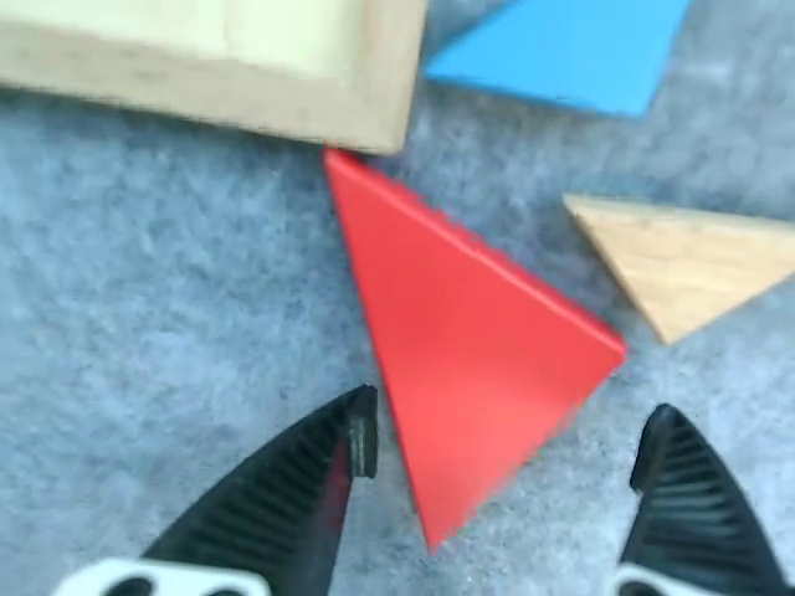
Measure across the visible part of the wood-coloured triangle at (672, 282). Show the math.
Real span ≈ 2.5 cm
Opposite edges: (664, 343), (682, 209)
Apparent span = √((682 - 664)² + (343 - 209)²) = 135 px
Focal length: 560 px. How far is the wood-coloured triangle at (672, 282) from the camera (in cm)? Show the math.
Depth = focal length × real span / apparent span = 560 × 2.5 / 135 = 10.4 cm
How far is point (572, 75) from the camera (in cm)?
8.2
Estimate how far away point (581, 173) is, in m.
0.098
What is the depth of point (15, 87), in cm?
9.4
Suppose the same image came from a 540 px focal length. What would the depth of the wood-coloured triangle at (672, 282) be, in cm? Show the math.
Depth = focal length × real span / apparent span = 540 × 2.5 / 135 = 10.0 cm
